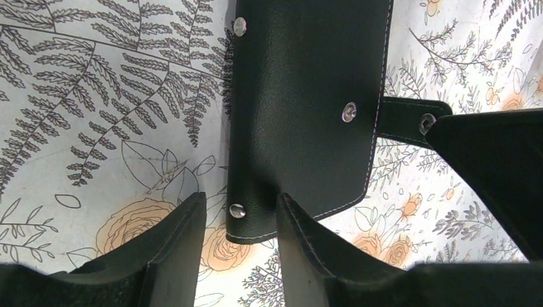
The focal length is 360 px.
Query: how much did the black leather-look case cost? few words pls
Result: Can't tell from the photo.
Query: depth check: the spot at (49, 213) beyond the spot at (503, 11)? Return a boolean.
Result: false
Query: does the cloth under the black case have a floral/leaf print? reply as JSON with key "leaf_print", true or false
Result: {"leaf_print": true}
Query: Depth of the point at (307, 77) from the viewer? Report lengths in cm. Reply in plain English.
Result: Along the camera's viewing axis, the point at (307, 77) is 14.1cm out.
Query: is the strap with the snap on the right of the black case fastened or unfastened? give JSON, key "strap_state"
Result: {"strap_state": "unfastened"}
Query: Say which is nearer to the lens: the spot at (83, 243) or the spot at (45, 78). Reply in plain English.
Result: Of the two, the spot at (83, 243) and the spot at (45, 78), the one nearest the camera is the spot at (45, 78).
